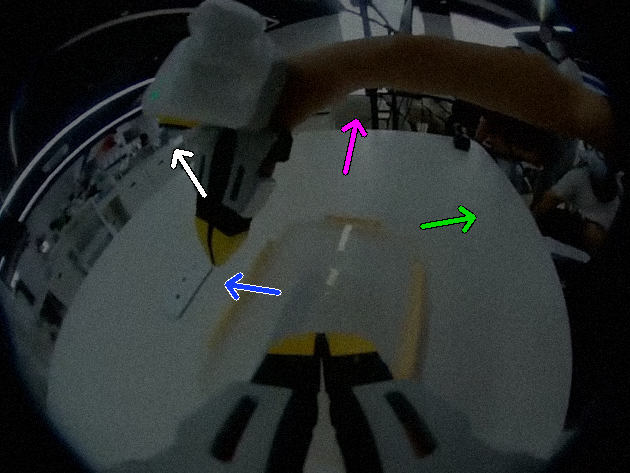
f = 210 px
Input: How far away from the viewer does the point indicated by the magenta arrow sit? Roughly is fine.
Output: ~2.04 m
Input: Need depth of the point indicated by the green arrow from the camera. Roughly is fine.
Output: ~0.28 m
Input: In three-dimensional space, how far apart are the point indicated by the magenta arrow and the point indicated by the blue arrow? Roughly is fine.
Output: ~2.29 m
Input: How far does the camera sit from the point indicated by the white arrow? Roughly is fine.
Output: ~1.84 m
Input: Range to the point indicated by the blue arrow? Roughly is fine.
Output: ~0.27 m
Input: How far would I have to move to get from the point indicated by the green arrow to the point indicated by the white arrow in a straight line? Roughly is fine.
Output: ~2.64 m
